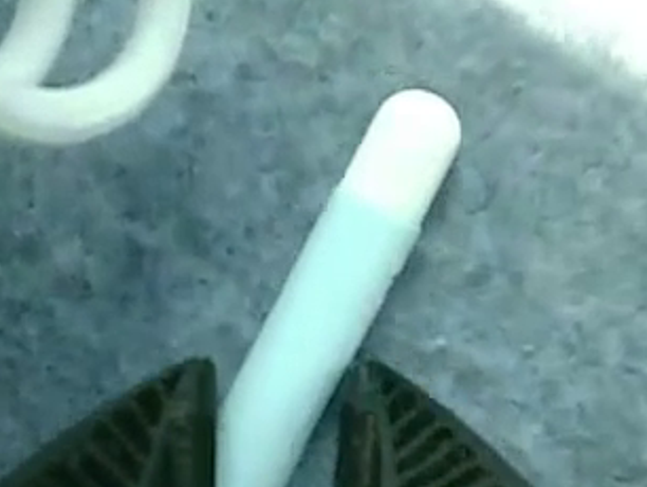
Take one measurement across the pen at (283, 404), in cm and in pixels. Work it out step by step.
Actual size ≈ 1.2 cm
Edges: (235, 379), (316, 422)
Size in pixels = √((316 − 235)² + (422 − 379)²) = 92 px
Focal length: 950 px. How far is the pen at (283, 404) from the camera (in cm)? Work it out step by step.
Distance = focal length × actual size / size in pixels = 950 × 1.2 / 92 = 12.4 cm
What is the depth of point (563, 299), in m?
0.120
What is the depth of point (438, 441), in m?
0.107
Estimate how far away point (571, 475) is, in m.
0.119
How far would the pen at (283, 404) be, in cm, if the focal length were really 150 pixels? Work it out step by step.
Distance = focal length × actual size / size in pixels = 150 × 1.2 / 92 = 2.0 cm
